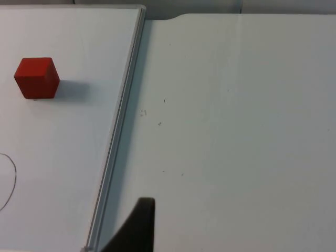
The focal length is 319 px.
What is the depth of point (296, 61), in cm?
60.4
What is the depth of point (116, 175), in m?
0.453
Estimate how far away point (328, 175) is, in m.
0.440
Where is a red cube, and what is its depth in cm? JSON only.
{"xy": [36, 78], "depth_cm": 51.9}
